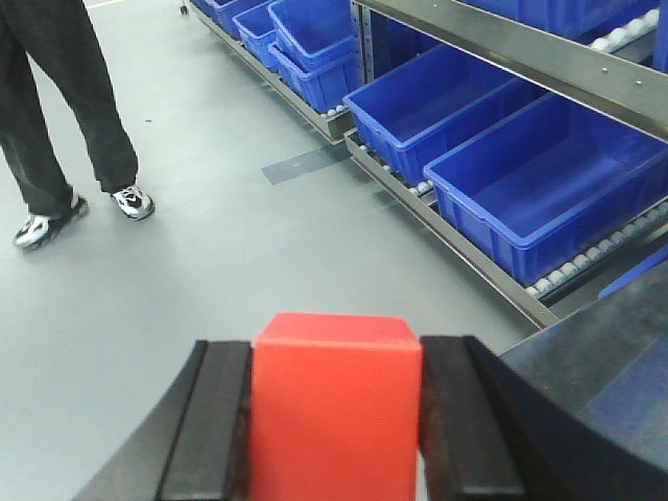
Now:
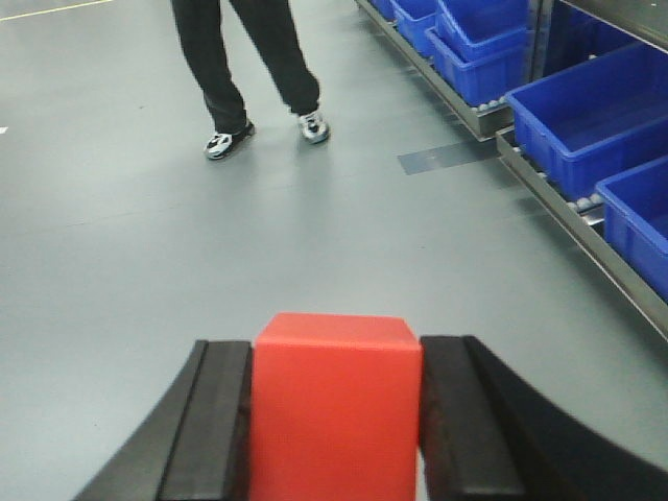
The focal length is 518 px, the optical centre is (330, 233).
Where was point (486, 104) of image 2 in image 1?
[334, 110]
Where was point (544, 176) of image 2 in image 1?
[388, 169]
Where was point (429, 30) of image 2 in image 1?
[271, 46]
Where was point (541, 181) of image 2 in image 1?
[386, 173]
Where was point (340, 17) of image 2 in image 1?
[194, 40]
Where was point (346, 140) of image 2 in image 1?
[212, 160]
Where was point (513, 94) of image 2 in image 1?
[349, 97]
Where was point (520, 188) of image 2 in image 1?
[374, 183]
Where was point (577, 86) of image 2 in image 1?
[405, 84]
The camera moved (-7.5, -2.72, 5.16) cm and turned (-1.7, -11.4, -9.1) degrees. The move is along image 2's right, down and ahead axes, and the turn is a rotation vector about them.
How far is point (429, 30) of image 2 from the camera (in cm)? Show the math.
Same point in image 1: (271, 46)
Lens distortion: small
With the camera's turn undone = (271, 46) rotated by (1.7, 11.4, 9.1) degrees = (406, 29)
Disparity in x = 406 − 429 = -23 px
Pixels from centre = 406 − 330 = 76 px
Depth = (focal length × move right − pixels from centre × move ahead) ÷ disparity = (518 × (-7.5) − 76 × 5.16) ÷ (-23) = (-3885 − 392.16) ÷ (-23) = -4277.16 ÷ (-23) = 186.0 cm
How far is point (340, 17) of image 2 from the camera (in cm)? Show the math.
Same point in image 1: (194, 40)
Lens distortion: small
With the camera's turn undone = (194, 40) rotated by (1.7, 11.4, 9.1) degrees = (331, 17)
Disparity in x = 331 − 340 = -9 px, too small to triangulate
Depth ≈ 321.7 cm
